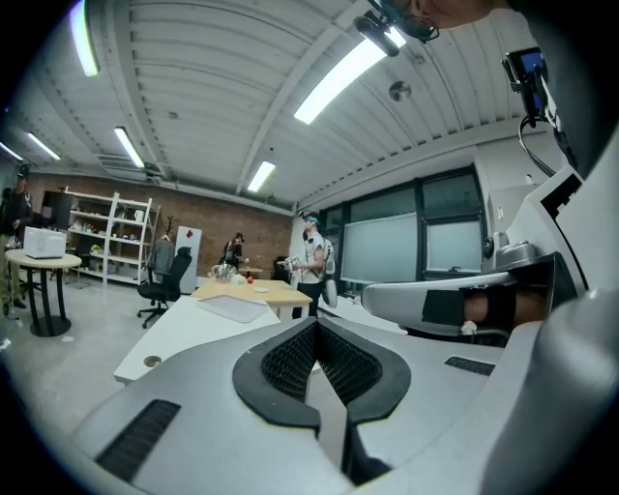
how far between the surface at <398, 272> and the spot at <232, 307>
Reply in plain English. They're about 2.35 m apart.
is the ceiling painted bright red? no, the ceiling is a pale whitish grey.
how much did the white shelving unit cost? can't tell from the photo
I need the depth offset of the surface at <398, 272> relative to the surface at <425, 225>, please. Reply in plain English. Approximately 0.30 m.
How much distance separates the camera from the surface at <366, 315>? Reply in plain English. Roughly 2.28 m.
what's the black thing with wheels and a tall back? an office chair
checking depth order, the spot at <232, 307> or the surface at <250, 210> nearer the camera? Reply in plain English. That would be the spot at <232, 307>.
